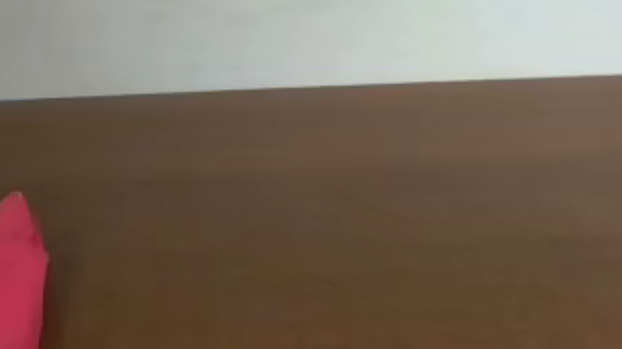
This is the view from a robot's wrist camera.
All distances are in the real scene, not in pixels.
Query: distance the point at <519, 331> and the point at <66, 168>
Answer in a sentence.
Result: The point at <519, 331> and the point at <66, 168> sit about 0.340m from each other.
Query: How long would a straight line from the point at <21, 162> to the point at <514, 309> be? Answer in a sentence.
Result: The direct distance between the point at <21, 162> and the point at <514, 309> works out to 0.373m.
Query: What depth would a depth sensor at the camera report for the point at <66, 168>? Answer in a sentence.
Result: The point at <66, 168> has a depth from the camera of 0.496m.
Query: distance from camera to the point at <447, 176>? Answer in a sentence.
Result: The z-distance from the camera to the point at <447, 176> is 0.488m.
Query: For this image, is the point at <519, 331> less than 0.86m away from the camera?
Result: Yes.
